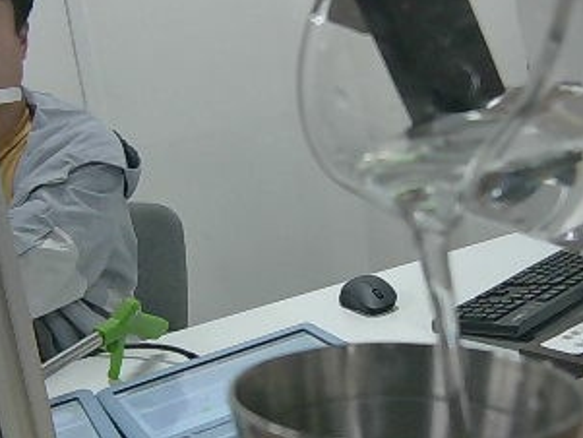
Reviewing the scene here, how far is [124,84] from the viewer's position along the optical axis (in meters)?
2.50

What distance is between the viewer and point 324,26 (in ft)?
0.53

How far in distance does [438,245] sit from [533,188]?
24 mm

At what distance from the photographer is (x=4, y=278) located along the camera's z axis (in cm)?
52.0

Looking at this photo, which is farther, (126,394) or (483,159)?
(126,394)

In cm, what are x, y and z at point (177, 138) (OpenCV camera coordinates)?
(-32.6, -22.9, 258.9)

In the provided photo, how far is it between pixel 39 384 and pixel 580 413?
421 millimetres

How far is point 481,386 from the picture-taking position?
20.2 centimetres

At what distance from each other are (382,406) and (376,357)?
0.038 ft

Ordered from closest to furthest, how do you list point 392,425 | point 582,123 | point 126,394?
point 582,123 < point 392,425 < point 126,394

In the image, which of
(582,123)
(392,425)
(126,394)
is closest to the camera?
(582,123)

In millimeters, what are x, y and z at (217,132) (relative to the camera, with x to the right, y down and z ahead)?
(-214, -252, 2646)

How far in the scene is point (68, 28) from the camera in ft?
7.95

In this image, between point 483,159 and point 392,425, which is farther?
point 392,425

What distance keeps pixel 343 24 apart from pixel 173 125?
2.46 metres

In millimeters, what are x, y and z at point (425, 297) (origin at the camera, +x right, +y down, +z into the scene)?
(198, 116, 1325)

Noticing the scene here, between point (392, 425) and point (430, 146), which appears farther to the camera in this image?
point (392, 425)

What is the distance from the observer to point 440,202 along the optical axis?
0.16 m

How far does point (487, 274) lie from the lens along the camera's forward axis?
1396 mm

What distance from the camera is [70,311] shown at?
126.9cm

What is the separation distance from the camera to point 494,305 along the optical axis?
119.6 centimetres

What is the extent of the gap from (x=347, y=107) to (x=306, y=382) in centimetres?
7.4

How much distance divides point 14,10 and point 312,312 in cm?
61.5
